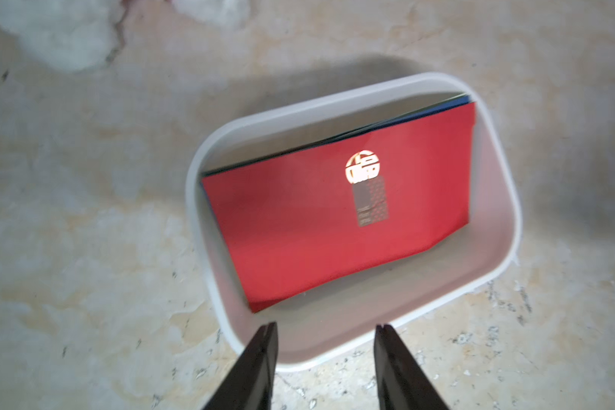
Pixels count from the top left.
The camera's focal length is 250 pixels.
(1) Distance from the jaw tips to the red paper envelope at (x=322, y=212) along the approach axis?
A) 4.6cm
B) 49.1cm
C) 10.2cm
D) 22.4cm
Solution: C) 10.2cm
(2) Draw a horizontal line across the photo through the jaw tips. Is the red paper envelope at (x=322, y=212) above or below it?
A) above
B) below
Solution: A) above
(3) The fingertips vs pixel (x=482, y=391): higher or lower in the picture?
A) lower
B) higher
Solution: B) higher
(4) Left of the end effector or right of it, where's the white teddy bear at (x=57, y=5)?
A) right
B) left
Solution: B) left
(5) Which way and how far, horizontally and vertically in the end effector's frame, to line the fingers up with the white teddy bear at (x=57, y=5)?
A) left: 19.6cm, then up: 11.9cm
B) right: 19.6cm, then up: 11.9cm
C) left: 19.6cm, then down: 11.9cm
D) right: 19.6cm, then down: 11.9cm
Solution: A) left: 19.6cm, then up: 11.9cm
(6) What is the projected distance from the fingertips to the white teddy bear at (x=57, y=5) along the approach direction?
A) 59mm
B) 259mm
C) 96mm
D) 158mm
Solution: D) 158mm
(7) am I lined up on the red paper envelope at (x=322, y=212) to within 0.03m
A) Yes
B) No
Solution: A) Yes
